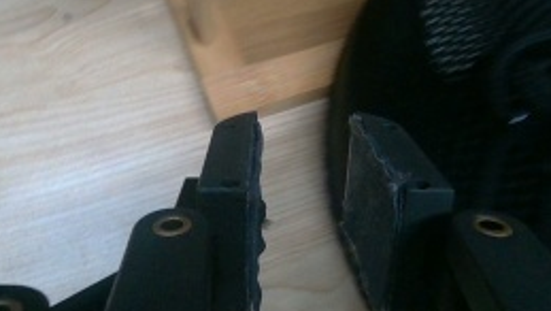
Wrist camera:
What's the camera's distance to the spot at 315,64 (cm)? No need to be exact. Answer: About 19 cm
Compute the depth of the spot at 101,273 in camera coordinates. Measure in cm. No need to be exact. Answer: About 16 cm
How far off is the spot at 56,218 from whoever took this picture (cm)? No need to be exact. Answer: About 17 cm
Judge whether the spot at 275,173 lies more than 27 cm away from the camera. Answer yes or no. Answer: No
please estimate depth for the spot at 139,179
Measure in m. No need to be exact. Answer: About 0.18 m
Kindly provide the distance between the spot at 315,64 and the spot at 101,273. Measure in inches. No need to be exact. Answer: About 5 in
